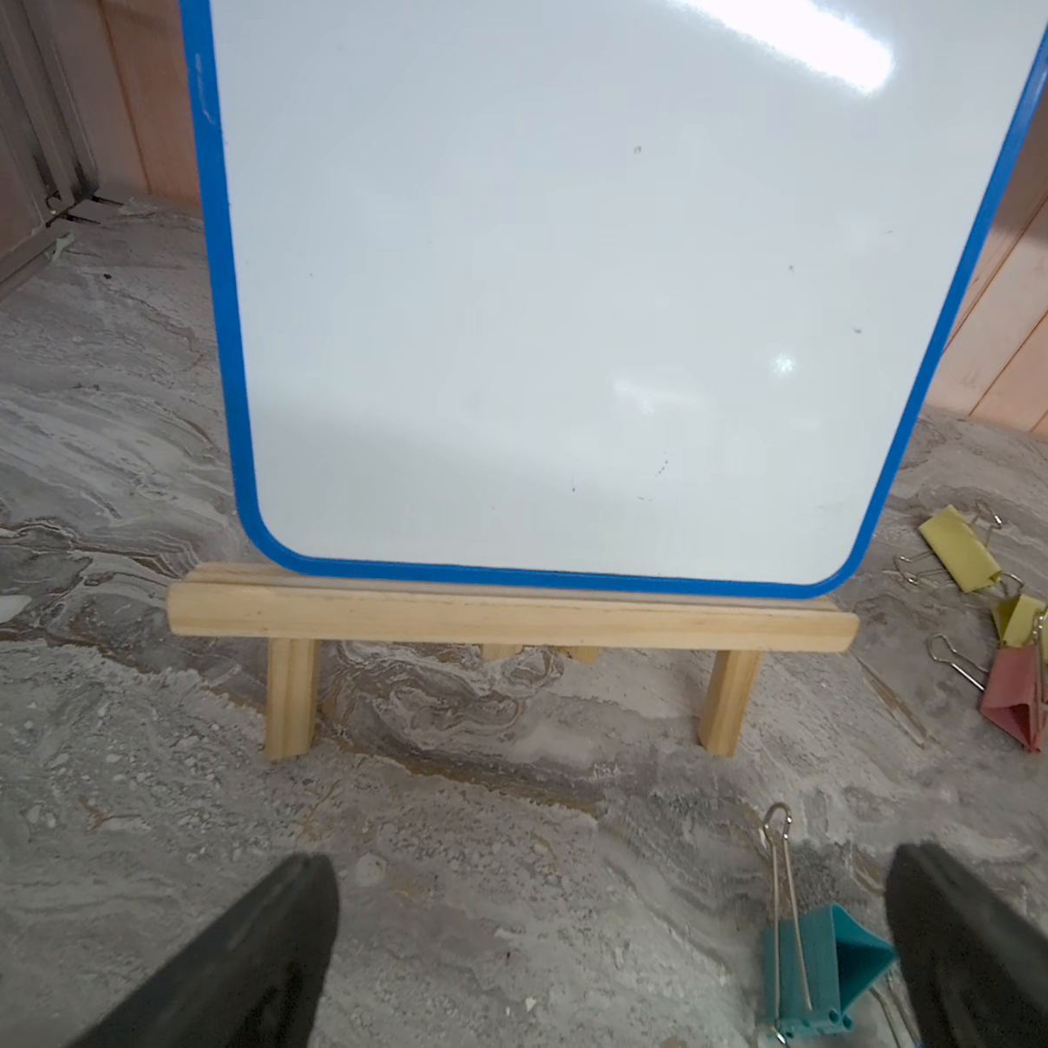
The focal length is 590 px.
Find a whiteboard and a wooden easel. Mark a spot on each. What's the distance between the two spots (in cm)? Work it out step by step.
Whiteboard: at (595, 242), depth ≈ 15.3 cm
Wooden easel: at (228, 598), depth ≈ 16.5 cm
Gap across the image ≈ 13.6 cm
Depth gap = 16.5 - 15.3 = 1.2 cm
Straight-line distance = √(gap across the image² + depth gap²) = √(13.6² + 1.2²) = 13.7 cm
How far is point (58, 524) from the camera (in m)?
0.251
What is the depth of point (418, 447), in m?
0.168
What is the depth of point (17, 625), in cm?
22.3
